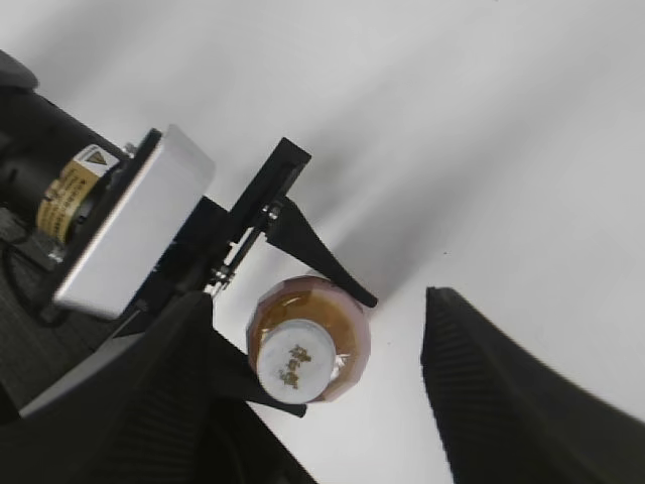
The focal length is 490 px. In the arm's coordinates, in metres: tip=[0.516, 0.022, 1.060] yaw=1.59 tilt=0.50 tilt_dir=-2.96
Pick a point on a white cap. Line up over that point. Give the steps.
White cap: at (296, 357)
Spot straight below the gripper: (338, 289)
Gap right in the image ~ -0.014 m
Gap up in the image ~ -0.022 m
Image right, in the arm's axes = (cos(yaw), sin(yaw)) = (cos(1.59), sin(1.59)) = (-0.019, 1.000)
Image up, in the arm's axes = (-sin(yaw), cos(yaw)) = (-1.000, -0.019)
Move = gap right * image right + gap up * image up = -0.014 * (-0.019, 1.000) + (-0.022) * (-1.000, -0.019) = (0.022, -0.014) m
New position = tip + move = (0.516, 0.022) + (0.022, -0.014) = (0.538, 0.008) m
Distance to move = sqrt(0.022**2 + (-0.014)**2) = 0.026 m
Lined up already (within 0.02 m)? 0.026 >= 0.02, so no
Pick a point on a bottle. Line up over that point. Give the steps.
Bottle: at (307, 333)
Spot straight below the gripper: (338, 289)
Gap right in the image ~ -0.010 m
Gap up in the image ~ -0.013 m
Image right, in the arm's axes = (cos(yaw), sin(yaw)) = (cos(1.59), sin(1.59)) = (-0.019, 1.000)
Image up, in the arm's axes = (-sin(yaw), cos(yaw)) = (-1.000, -0.019)
Move = gap right * image right + gap up * image up = -0.010 * (-0.019, 1.000) + (-0.013) * (-1.000, -0.019) = (0.013, -0.010) m
New position = tip + move = (0.516, 0.022) + (0.013, -0.010) = (0.529, 0.012) m
Distance to move = sqrt(0.013**2 + (-0.010)**2) = 0.016 m
Lined up already (within 0.02 m)? 0.016 < 0.02, so yes
